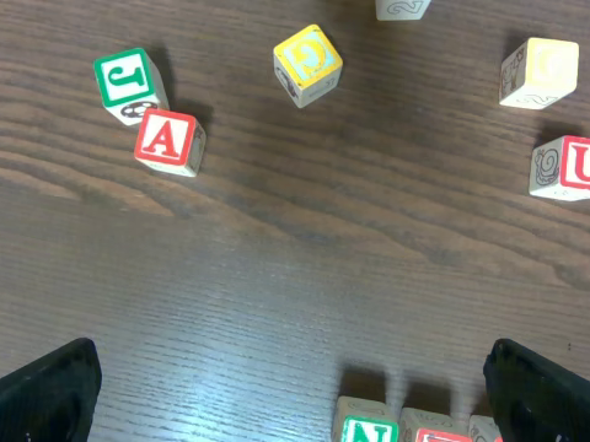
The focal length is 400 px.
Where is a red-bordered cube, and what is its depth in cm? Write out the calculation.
Location: (170, 143)
Edges: (139, 135), (203, 149)
Size in pixels = sqrt((203 - 139)^2 + (149 - 135)^2) = 66 px
Physical size ≈ 3.6 cm
Distance = focal length * physical size / size in pixels = 400 * 3.6 / 66 = 21.8 cm
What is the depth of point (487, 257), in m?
0.248
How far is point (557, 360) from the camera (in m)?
0.243
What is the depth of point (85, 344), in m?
0.091
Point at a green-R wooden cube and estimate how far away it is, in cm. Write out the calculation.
Location: (364, 422)
Edges: (334, 419), (396, 419)
Size in pixels = 396 - 334 = 62 px
Physical size ≈ 3.4 cm
Distance = focal length * physical size / size in pixels = 400 * 3.4 / 62 = 21.9 cm
